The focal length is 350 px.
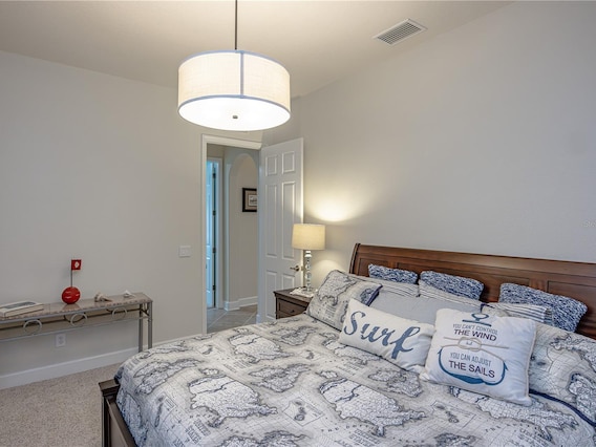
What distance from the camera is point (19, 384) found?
290cm

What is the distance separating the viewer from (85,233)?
323cm

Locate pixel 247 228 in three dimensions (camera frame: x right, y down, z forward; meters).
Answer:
(-0.82, 0.08, 5.53)

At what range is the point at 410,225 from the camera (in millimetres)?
2910

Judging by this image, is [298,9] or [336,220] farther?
[336,220]

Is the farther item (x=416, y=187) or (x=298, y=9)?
(x=416, y=187)

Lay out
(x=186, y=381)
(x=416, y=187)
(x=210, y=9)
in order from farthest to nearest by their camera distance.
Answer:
(x=416, y=187) → (x=210, y=9) → (x=186, y=381)

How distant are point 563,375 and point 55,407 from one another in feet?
10.6

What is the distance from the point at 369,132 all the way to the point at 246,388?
2.49m

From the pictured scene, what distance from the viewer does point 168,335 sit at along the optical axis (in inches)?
148

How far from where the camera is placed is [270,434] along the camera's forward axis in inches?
47.6

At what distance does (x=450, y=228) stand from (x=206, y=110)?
193 centimetres

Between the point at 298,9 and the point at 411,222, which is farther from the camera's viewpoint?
the point at 411,222

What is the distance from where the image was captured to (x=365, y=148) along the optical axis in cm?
327

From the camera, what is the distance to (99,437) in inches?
88.4

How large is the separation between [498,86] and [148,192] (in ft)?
10.5

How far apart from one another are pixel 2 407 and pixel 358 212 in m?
3.28

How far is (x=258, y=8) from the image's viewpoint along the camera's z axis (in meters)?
2.26

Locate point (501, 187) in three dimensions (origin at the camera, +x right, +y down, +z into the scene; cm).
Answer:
(136, -24, 238)

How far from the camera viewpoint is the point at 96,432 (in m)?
2.28

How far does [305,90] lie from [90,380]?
3545 mm

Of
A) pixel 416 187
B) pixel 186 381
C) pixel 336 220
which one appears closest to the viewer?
pixel 186 381

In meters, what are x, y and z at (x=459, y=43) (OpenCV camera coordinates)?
(1.18, -1.32, 2.60)
